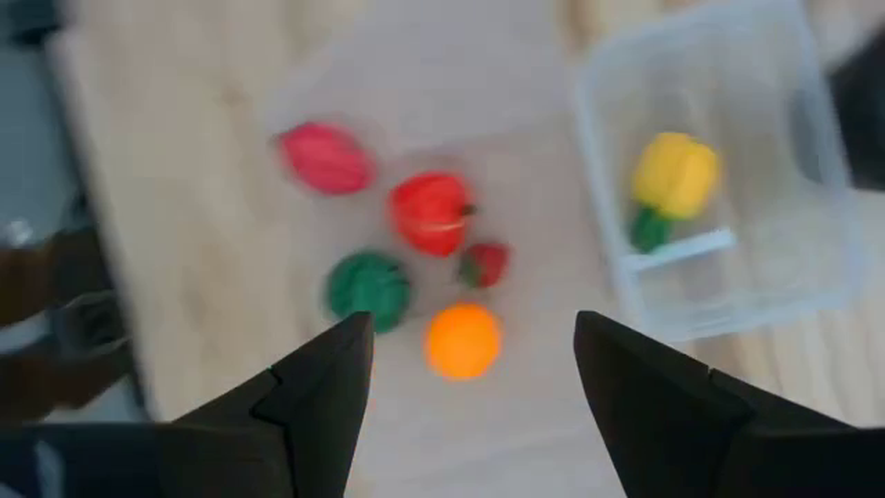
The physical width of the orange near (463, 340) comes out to 5 centimetres.
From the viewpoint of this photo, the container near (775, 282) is 32 centimetres away.
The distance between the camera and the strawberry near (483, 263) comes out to 32 centimetres.
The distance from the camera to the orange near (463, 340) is 31 centimetres.
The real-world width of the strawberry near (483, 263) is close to 3 centimetres.
